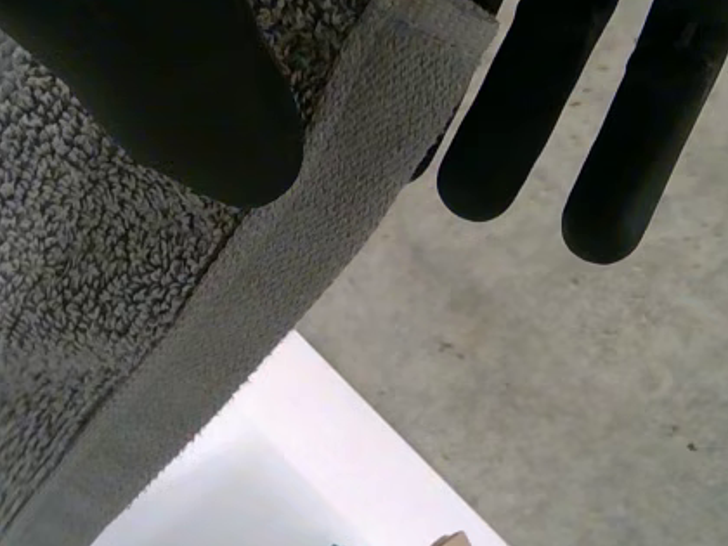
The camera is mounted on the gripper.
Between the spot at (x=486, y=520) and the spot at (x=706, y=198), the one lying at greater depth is the spot at (x=486, y=520).
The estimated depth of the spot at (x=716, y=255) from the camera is 60.7 centimeters.
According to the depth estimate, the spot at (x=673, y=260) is 62.0 centimeters from the camera.
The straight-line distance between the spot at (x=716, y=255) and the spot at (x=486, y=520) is 35.6 centimeters.
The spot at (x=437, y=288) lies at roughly 69.9 centimeters from the camera.
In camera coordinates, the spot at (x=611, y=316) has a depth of 64.8 centimeters.
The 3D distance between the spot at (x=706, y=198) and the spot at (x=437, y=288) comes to 26.7 centimeters.
